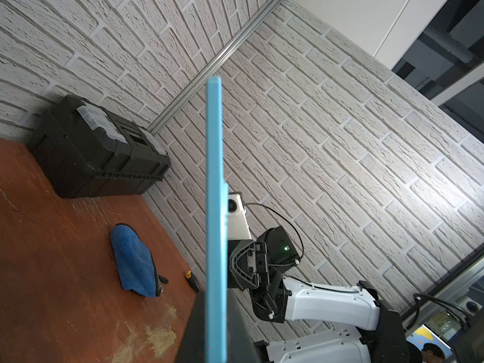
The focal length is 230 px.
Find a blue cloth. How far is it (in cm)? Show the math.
Location: (134, 259)
Opposite edges: (125, 224), (143, 295)
Size in pixels = √((143 - 125)² + (295 - 224)²) = 73 px
Actual size ≈ 16.6 cm
Distance from the camera = focal length × actual size / size in pixels = 230 × 16.6 / 73 = 52.3 cm
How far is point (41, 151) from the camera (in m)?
0.557
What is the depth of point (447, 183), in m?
0.666
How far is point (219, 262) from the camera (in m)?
0.066
